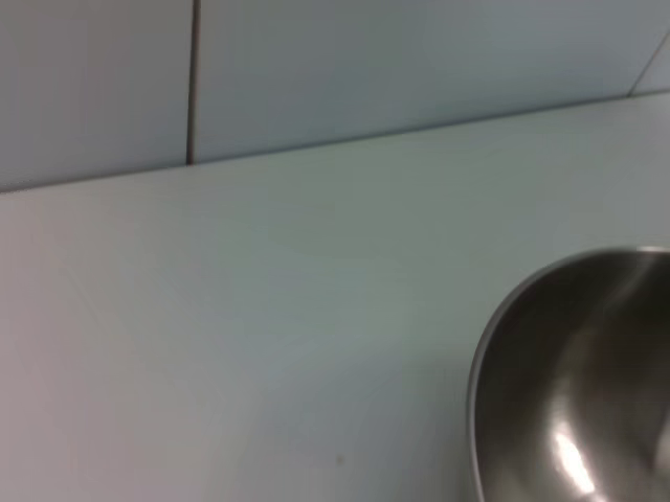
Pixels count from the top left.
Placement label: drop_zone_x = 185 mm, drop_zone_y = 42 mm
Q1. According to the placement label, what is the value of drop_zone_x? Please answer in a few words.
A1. 185 mm

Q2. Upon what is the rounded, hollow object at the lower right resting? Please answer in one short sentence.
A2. It is resting on a white surface.

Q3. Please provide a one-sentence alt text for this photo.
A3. A shiny metal bowl, partly in view, rests on a plain white surface beside a tiled wall.

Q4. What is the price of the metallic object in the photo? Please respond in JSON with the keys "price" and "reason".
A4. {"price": null, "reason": "The price cannot be determined from the photo."}

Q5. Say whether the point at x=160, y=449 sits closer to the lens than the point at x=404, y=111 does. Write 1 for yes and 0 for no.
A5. 1

